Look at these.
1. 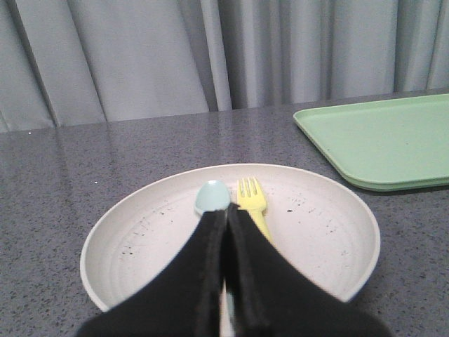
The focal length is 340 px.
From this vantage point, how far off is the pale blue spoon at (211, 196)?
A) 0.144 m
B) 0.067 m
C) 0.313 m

C)

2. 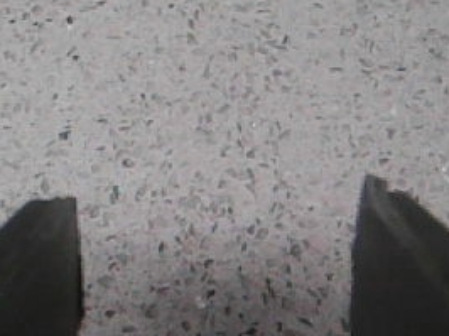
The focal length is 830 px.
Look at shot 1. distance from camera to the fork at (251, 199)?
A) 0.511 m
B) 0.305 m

B)

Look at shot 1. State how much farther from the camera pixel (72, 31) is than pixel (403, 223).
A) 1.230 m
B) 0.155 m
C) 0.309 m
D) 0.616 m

C)

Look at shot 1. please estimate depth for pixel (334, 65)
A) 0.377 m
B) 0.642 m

B)

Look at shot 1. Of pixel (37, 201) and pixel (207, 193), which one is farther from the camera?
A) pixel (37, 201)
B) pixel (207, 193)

A)

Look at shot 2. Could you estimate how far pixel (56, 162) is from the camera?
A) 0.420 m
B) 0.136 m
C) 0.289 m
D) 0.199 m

D)

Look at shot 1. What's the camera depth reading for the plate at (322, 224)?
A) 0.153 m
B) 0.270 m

B)

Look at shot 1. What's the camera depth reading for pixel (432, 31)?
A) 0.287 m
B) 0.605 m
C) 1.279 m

B)

